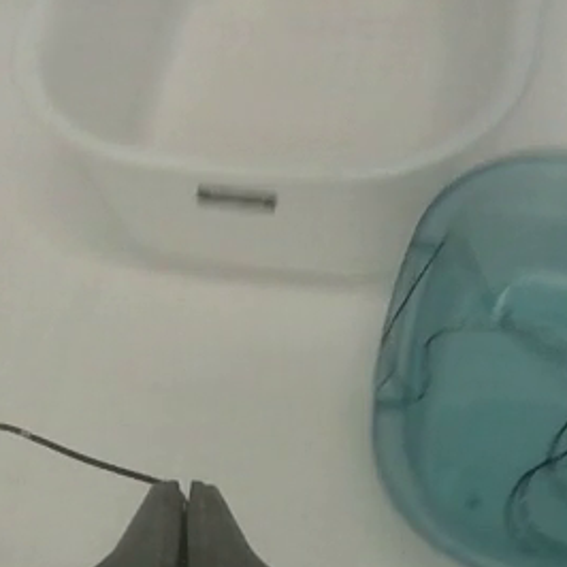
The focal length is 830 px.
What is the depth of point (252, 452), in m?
0.517
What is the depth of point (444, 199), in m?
0.475
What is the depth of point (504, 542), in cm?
47.1
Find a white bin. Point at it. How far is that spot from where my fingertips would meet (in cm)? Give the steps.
Where the fingertips would meet: pixel (180, 501), depth ≈ 14.9 cm
White bin: pixel (273, 62), depth ≈ 64.0 cm
Forward = object depth - fingertip depth = 64.0 - 14.9 = 49.1 cm
Right of the fingertips ≈ 6.8 cm
Down from the fingertips ≈ -28.1 cm
Distance = √(forward² + right² + down²) = √(49.1² + 6.8² + (-28.1)²) = 57.0 cm
